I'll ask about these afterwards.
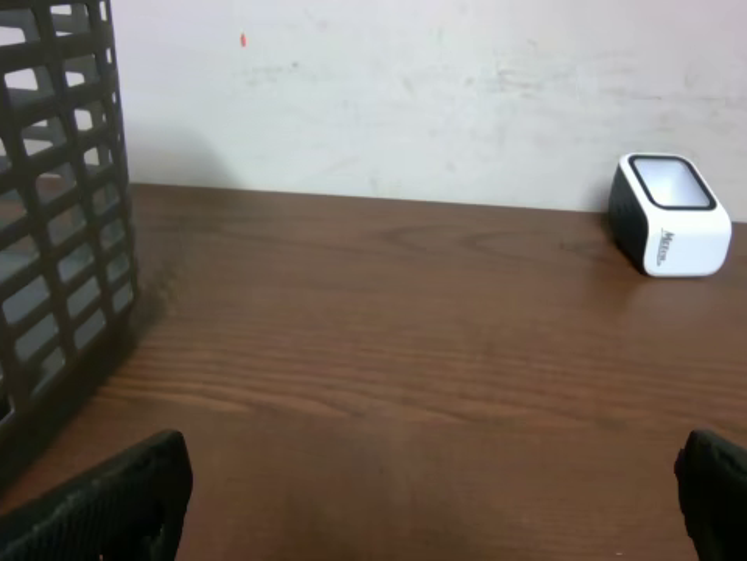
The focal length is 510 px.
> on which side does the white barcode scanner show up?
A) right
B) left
A) right
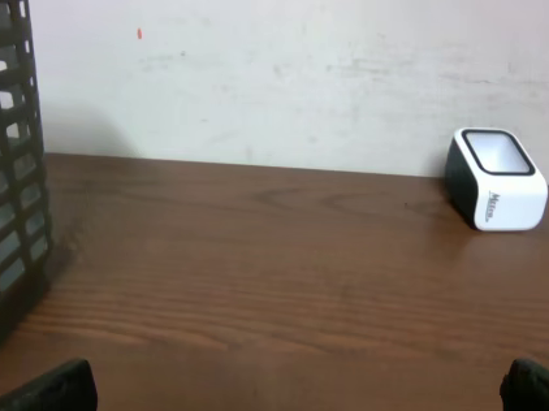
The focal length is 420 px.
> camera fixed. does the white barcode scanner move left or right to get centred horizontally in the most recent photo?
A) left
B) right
A) left
